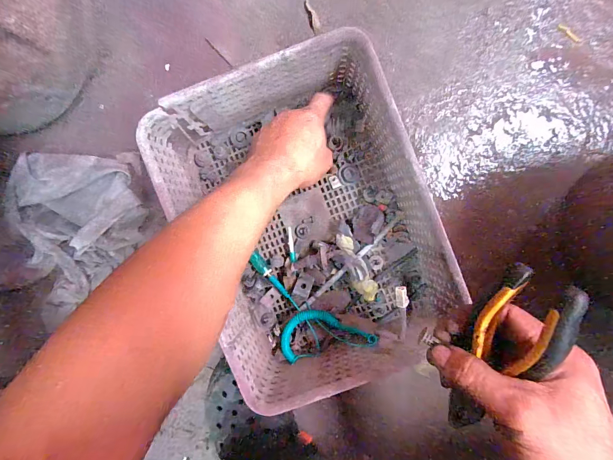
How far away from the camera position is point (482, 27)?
407 mm

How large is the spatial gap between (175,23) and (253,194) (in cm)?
36.8

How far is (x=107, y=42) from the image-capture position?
17.23 inches

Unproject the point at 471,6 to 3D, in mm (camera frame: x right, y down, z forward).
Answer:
(211, -286, 410)

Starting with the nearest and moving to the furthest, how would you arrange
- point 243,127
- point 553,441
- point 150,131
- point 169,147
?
point 553,441
point 150,131
point 169,147
point 243,127

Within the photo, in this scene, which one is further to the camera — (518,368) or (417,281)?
(417,281)

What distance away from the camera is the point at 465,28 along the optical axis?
16.21 inches

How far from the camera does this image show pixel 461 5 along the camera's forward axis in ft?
1.354

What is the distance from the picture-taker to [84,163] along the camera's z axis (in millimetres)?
459

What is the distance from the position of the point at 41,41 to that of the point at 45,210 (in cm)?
22.4

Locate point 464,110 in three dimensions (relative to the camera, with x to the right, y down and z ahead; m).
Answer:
(0.203, -0.153, 0.412)

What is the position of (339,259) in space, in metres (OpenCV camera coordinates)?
(0.042, 0.038, 0.409)

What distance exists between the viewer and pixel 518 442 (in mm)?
179

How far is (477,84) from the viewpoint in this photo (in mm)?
410

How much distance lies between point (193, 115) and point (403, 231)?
29.6cm

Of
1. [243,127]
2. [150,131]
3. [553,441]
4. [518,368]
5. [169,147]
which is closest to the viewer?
[553,441]

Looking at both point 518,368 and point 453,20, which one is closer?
point 518,368

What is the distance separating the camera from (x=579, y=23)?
39.4 cm

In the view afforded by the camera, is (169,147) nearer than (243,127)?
Yes

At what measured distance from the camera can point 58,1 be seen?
1.268 feet

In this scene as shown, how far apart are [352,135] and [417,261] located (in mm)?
188

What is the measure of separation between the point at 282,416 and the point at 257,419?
0.033m

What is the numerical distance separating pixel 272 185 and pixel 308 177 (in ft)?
0.193
